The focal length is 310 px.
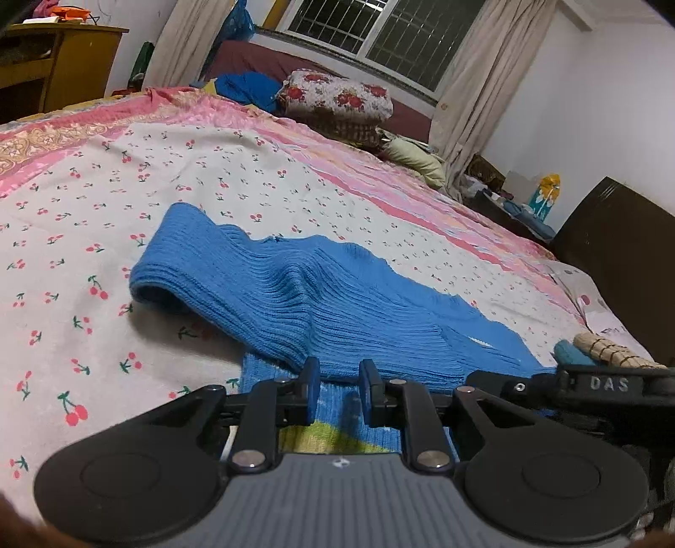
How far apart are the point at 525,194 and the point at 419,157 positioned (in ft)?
3.073

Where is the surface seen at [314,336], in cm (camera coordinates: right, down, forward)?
(-1.5, 2.6, 18.2)

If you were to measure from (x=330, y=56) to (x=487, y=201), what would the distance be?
4.837 ft

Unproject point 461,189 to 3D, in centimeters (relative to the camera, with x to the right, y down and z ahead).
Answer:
(85.4, -72.6, 201.2)

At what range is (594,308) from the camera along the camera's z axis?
82.8 cm

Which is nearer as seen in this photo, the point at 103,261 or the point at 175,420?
the point at 175,420

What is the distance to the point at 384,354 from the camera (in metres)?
0.199

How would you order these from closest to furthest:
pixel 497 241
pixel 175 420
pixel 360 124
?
pixel 175 420 → pixel 497 241 → pixel 360 124

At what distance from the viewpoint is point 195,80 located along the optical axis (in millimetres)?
1571

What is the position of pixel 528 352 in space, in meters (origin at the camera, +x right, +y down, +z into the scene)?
(0.247, 0.079, 0.354)

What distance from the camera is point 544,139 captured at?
170.7 centimetres

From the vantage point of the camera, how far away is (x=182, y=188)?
268mm

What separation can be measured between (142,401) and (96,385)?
2.6 centimetres

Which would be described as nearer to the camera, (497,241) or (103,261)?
(103,261)

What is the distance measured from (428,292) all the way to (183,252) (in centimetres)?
28.3

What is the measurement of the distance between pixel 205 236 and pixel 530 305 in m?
0.616

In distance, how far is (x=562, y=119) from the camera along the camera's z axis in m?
1.527

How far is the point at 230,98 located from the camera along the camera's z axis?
4.668 ft

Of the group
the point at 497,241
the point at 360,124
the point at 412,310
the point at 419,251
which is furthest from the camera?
the point at 360,124

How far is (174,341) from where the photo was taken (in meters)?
0.156

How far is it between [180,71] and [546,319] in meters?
2.295

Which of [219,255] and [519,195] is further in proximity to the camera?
[519,195]

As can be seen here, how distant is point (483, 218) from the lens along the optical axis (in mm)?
1086
